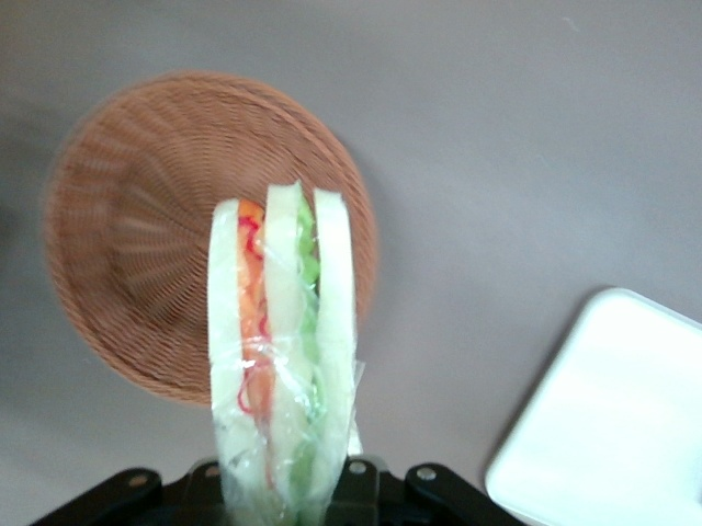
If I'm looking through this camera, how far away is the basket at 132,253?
I'd say 412 millimetres.
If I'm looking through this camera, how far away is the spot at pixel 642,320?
I'd say 421 millimetres.
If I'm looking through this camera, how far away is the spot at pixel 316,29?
I'd say 384 millimetres.
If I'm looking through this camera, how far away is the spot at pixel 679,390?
I'd say 433 millimetres.
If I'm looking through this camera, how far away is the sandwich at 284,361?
I'd say 114 millimetres.
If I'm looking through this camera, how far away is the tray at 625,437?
I'd say 445 millimetres.
